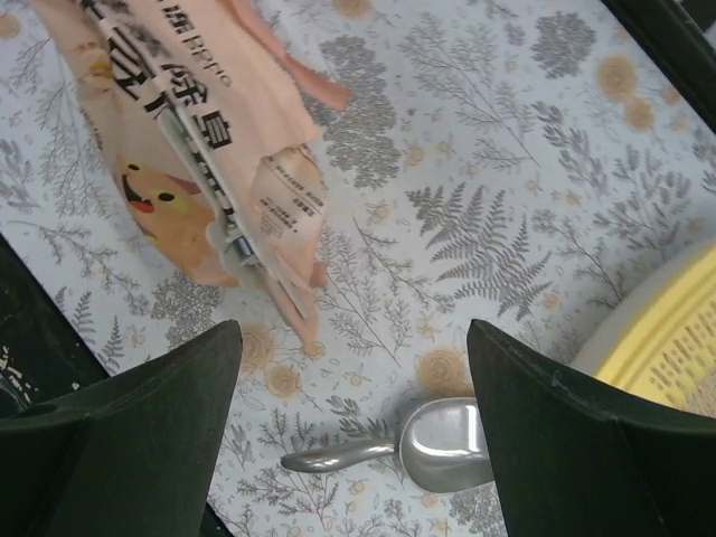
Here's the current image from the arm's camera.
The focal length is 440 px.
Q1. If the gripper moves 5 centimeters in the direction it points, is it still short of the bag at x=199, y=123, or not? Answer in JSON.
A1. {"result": true}

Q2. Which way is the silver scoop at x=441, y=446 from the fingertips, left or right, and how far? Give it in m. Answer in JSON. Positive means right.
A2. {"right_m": 0.077}

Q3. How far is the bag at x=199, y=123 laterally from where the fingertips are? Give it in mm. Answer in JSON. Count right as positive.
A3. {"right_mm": -82}

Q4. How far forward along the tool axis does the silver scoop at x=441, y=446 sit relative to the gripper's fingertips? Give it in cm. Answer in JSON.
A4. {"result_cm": 5.6}

